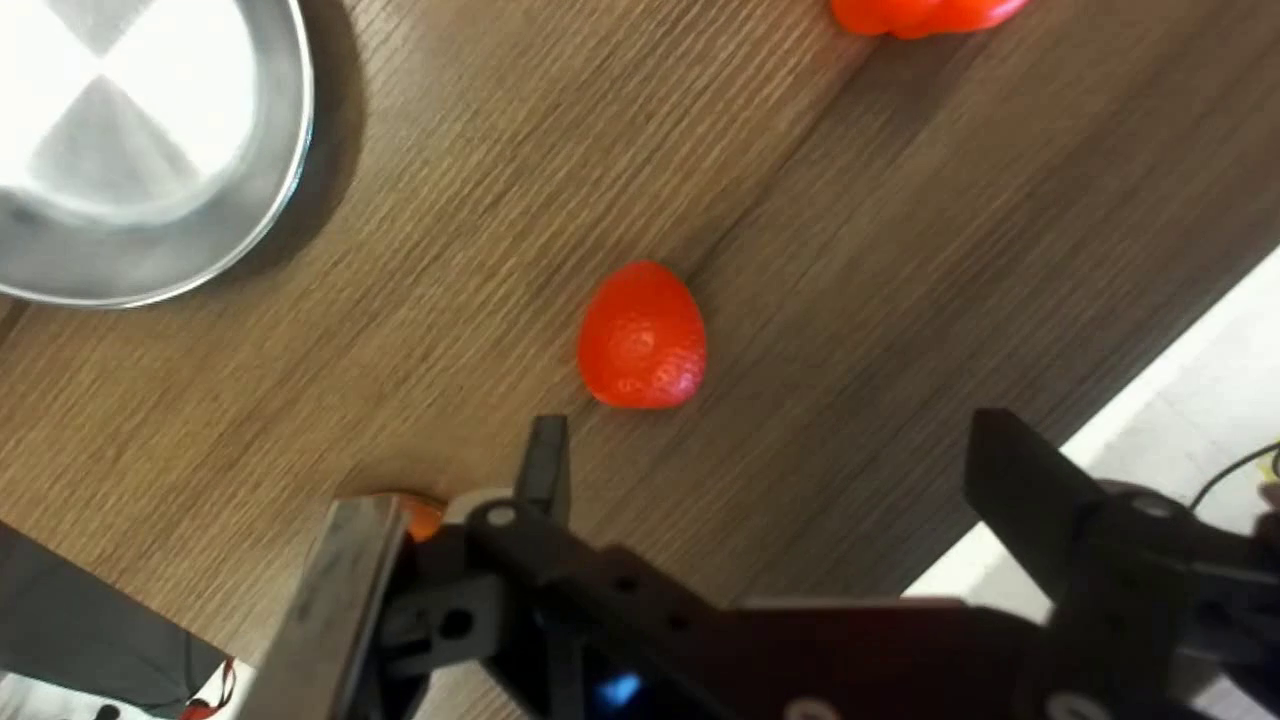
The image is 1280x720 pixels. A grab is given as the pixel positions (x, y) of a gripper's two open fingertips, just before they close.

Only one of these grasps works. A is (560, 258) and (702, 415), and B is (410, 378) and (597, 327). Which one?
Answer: A

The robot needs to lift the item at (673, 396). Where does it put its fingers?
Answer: [[543, 357], [727, 301]]

